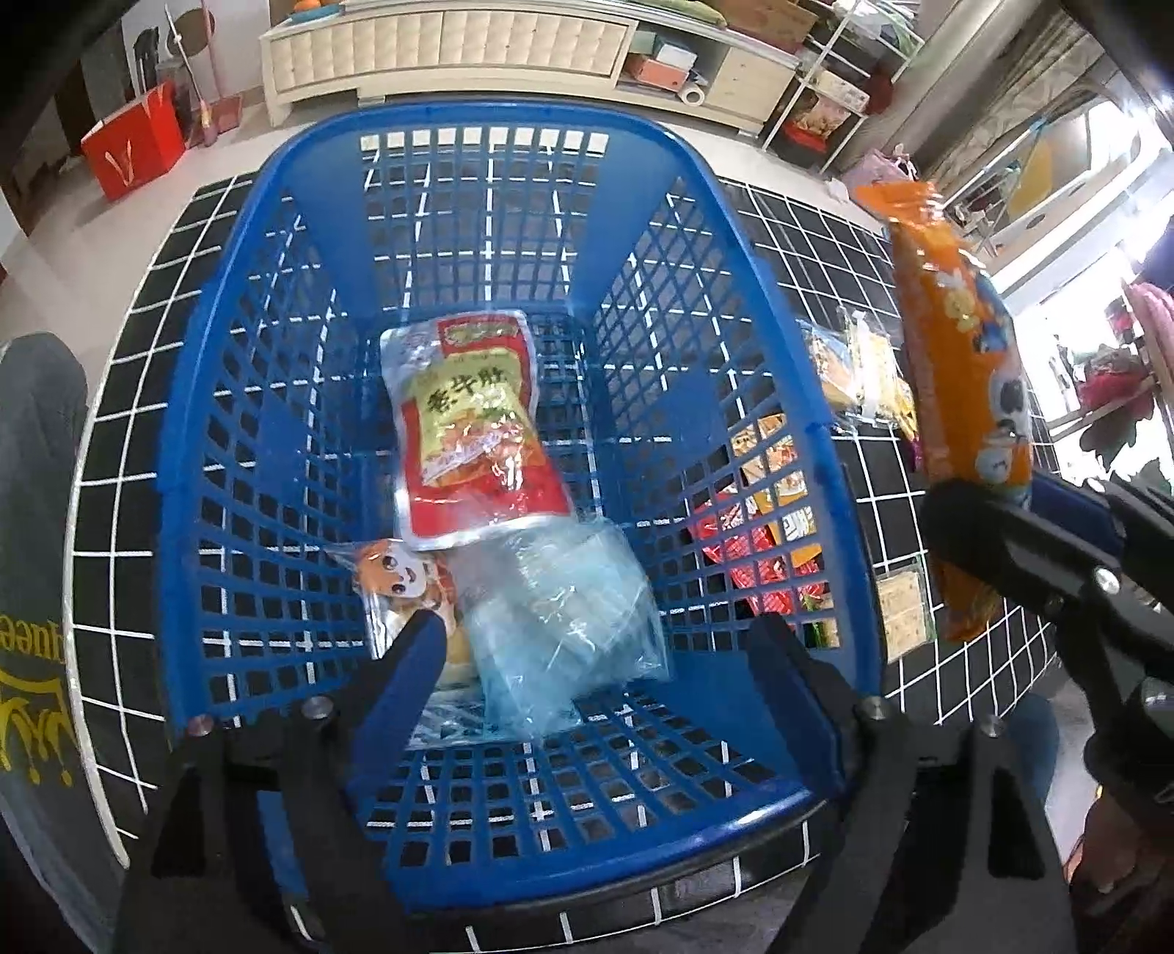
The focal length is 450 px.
**How wide is the red-and-yellow pouch @ column 470, row 430, so I know how far to open the claw?**
2.6in

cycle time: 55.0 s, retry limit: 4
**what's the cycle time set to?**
55.0 s

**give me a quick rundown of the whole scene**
A blue plastic basket sits on a black surface with a white grid, with a few packaged items inside it. More packets lie to its right, and a gripper on that side is holding an orange packet. Behind it there's a long cream cabinet, a red bag on the floor and a white rack.

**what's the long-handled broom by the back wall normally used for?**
sweeping floors

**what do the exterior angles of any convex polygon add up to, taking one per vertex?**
They always add up to 360 degrees.

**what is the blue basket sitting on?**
a black surface with white grid lines

